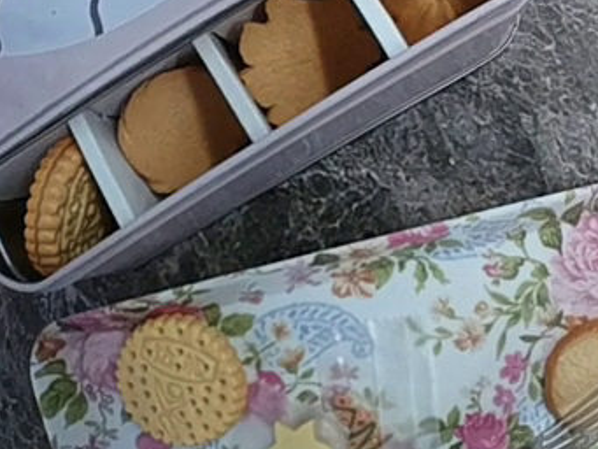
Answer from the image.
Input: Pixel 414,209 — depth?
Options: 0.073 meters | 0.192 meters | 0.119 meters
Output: 0.192 meters
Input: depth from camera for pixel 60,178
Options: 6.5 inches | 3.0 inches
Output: 6.5 inches
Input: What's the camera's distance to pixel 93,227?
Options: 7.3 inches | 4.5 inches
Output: 7.3 inches
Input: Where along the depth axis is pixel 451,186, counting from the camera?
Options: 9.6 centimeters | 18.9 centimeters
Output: 18.9 centimeters
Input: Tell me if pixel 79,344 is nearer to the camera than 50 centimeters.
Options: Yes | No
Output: Yes
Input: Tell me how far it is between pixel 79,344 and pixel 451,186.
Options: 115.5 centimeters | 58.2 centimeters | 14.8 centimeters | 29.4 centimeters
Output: 14.8 centimeters
